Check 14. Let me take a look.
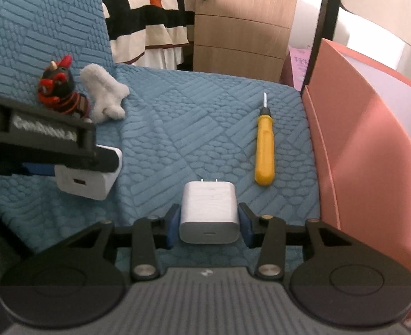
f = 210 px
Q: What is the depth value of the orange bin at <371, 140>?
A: Approximately 120 millimetres.
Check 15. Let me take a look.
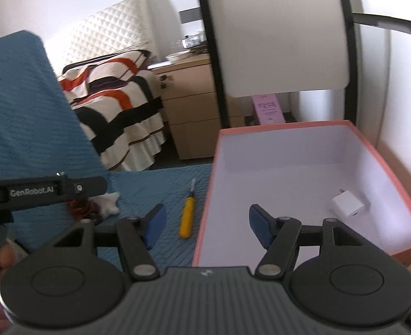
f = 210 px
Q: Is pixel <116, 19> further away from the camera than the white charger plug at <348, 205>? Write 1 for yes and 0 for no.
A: 1
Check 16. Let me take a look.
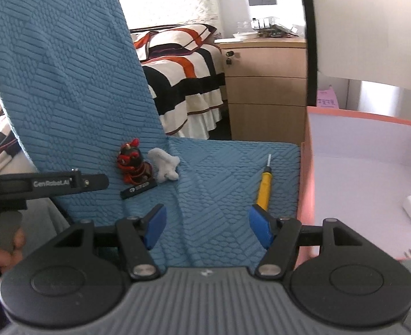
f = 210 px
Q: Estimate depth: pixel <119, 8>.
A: Approximately 388 millimetres.
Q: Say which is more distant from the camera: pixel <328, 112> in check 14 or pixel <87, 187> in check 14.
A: Pixel <328, 112> in check 14.
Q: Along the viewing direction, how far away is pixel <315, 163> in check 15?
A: Approximately 468 millimetres.
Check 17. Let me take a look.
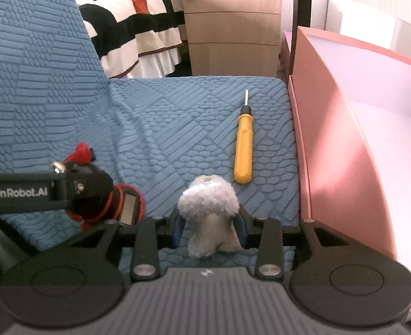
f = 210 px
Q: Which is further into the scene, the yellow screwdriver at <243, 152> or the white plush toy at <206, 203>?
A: The yellow screwdriver.
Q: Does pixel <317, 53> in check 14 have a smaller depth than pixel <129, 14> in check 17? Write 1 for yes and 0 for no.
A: 1
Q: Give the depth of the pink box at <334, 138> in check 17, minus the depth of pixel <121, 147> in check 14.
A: -105 millimetres.
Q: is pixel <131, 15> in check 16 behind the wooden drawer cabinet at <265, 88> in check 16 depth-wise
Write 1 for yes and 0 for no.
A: 1
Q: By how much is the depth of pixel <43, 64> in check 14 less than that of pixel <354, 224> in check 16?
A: 61 millimetres.
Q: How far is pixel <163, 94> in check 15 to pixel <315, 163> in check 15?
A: Approximately 814 millimetres.
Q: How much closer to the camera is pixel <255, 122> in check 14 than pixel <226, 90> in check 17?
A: 63 millimetres.
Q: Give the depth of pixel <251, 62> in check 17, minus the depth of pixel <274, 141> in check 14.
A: 615 millimetres.
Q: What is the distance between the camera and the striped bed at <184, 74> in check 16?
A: Approximately 781 millimetres.
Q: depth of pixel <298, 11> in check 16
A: Approximately 951 millimetres.
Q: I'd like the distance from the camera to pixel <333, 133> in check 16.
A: Approximately 392 millimetres.
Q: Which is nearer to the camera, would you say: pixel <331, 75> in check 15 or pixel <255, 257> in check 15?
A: Pixel <255, 257> in check 15.
